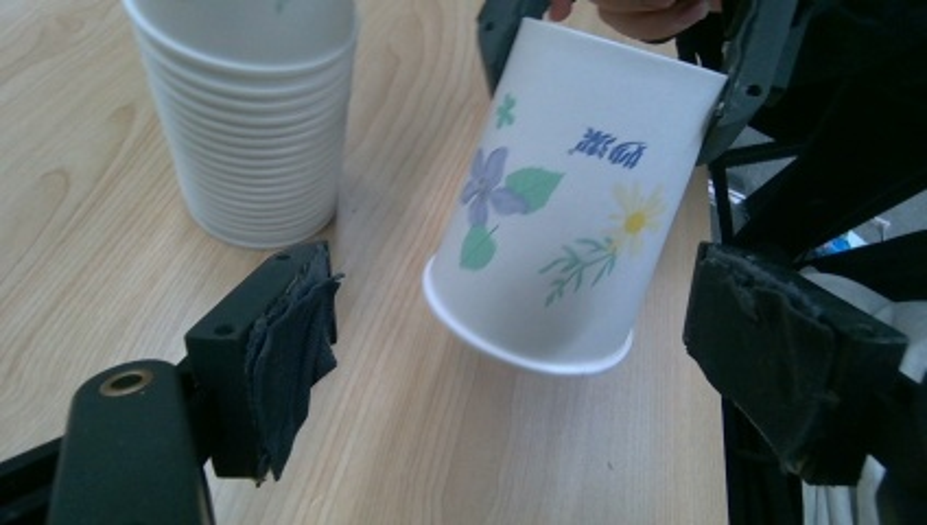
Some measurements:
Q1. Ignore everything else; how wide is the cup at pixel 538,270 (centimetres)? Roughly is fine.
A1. The span of the cup at pixel 538,270 from edge to edge is 6 centimetres.

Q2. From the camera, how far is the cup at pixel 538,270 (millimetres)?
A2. In this image, the depth of the cup at pixel 538,270 is roughly 131 millimetres.

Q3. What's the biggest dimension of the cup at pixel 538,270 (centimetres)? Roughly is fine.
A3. The estimate for the length of the cup at pixel 538,270 is 9 centimetres.

